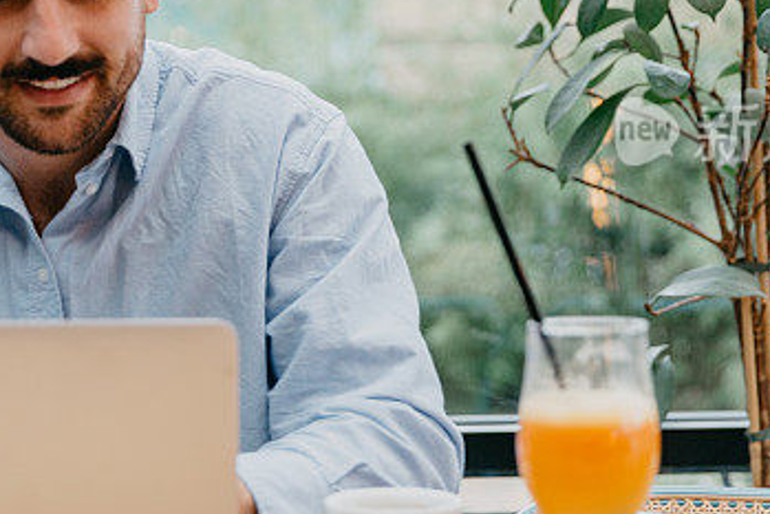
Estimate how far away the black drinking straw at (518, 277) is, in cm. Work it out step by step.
Edge pixels: (465, 141), (562, 384)
True size ≈ 19.6 cm
Size in the image = sqrt((562 - 465)^2 + (384 - 141)^2) = 262 px
Focal length ≈ 1700 px
Depth = focal length * true size / size in the image = 1700 * 19.6 / 262 = 127.2 cm
